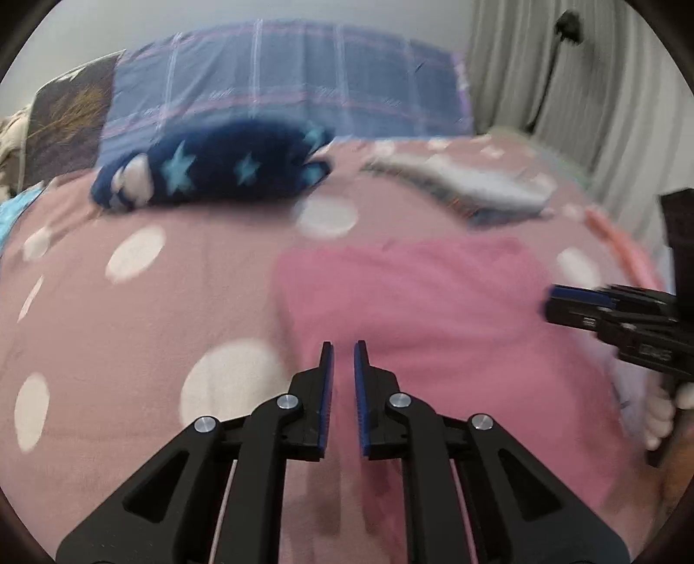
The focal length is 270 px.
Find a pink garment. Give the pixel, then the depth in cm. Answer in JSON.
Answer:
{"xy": [434, 312], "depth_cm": 17.3}

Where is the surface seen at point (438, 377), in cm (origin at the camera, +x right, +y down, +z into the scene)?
(5.4, 5.5, 14.0)

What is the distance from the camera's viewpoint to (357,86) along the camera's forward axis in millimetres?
773

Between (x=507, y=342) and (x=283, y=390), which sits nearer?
(x=283, y=390)

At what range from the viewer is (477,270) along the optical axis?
0.206 metres

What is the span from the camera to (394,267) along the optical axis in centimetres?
20.2

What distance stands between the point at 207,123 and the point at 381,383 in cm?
86.6

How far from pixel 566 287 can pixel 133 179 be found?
0.470 metres

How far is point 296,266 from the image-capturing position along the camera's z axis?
0.640ft

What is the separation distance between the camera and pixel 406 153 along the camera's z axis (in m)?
0.677

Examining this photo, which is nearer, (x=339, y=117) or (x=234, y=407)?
(x=234, y=407)

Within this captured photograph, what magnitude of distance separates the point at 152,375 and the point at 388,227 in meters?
0.241

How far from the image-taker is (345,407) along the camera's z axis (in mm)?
126

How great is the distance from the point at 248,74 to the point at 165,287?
2.761ft

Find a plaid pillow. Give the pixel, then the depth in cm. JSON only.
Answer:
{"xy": [281, 91], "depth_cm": 68.5}

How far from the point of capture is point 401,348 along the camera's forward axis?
153 millimetres

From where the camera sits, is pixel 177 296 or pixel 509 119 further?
pixel 509 119

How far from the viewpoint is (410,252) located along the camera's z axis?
0.712 ft

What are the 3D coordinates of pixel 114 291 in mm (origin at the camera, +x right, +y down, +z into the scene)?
(-197, 8, 165)
